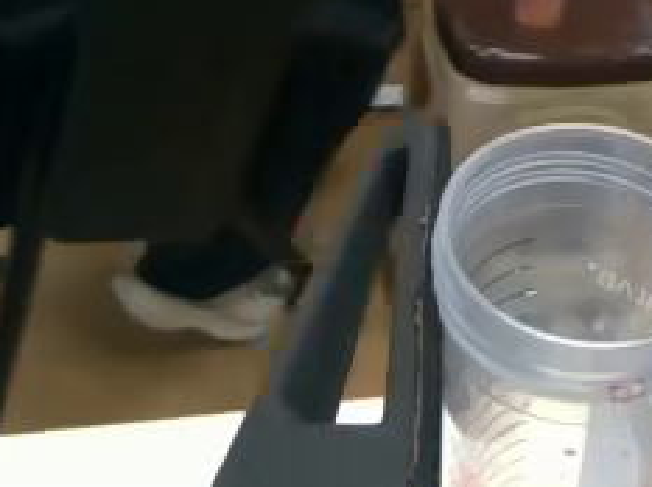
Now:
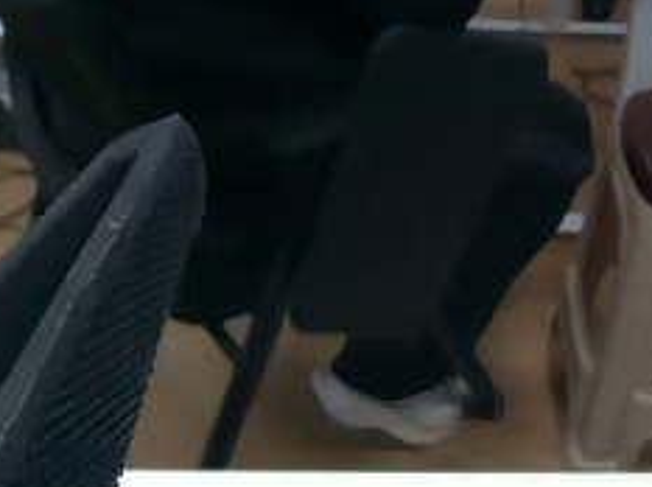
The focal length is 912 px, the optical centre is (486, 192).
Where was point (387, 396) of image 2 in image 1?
[198, 295]
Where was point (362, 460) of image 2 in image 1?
[175, 364]
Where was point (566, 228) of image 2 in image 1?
[382, 101]
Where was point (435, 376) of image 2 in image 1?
[247, 269]
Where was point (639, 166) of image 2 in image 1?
[449, 33]
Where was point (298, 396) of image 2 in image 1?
[97, 304]
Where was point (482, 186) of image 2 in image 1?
[264, 65]
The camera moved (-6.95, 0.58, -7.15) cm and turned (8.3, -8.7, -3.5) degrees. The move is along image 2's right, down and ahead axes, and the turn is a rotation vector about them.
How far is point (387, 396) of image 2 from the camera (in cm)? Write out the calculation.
Same point in image 1: (198, 295)
Lens distortion: small
Corrected for the turn = (198, 295) rotated by (-8.3, 8.7, 3.5) degrees = (330, 412)
Parallax in x = 330 - 387 = -57 px
Pixels from centre = 330 - 486 = -156 px
Depth = (focal length × move right - pixels from centre × move ahead) / parallax = (912 × (-6.95) - (-156) × (-7.15)) / (-57) = (-6338.4 - 1115.4) / (-57) = -7453.8 / (-57) = 130.8 cm
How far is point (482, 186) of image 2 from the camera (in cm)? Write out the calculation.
Same point in image 1: (264, 65)
Lens distortion: small
Corrected for the turn = (264, 65) rotated by (-8.3, 8.7, 3.5) degrees = (412, 191)
Parallax in x = 412 - 482 = -70 px
Pixels from centre = 412 - 486 = -74 px
Depth = (focal length × move right - pixels from centre × move ahead) / parallax = (912 × (-6.95) - (-74) × (-7.15)) / (-70) = (-6338.4 - 529.1) / (-70) = -6867.5 / (-70) = 98.1 cm
